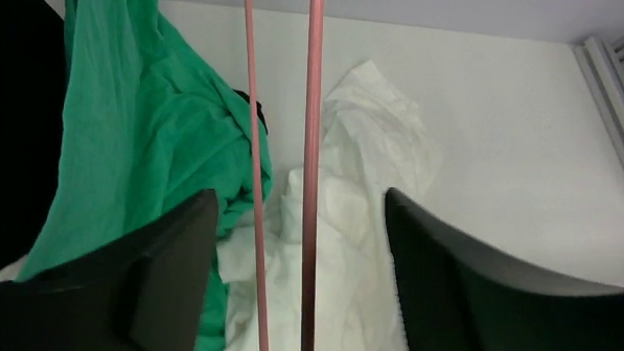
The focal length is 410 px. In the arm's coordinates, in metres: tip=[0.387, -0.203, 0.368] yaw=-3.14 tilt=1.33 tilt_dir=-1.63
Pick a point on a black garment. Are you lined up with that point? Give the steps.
Black garment: at (9, 50)
Going straight down, the gripper lands at: (229, 293)
Offset right in the picture ≈ -0.180 m
Offset up in the picture ≈ 0.135 m
Picture right, in the arm's axes = (cos(yaw), sin(yaw)) = (cos(-3.14), sin(-3.14)) = (-1.000, -0.002)
Picture up, in the arm's axes = (-sin(yaw), cos(yaw)) = (0.002, -1.000)
Move = offset right · picture right + offset up · picture up = -0.180 · (-1.000, -0.002) + 0.135 · (0.002, -1.000) = (0.180, -0.135) m
Goal = tip + move = (0.387, -0.203) + (0.180, -0.135) = (0.567, -0.338) m
Distance to move = √(0.180² + (-0.135)²) = 0.225 m
Lined up (within 0.02 m)? 0.225 ≥ 0.02, so no
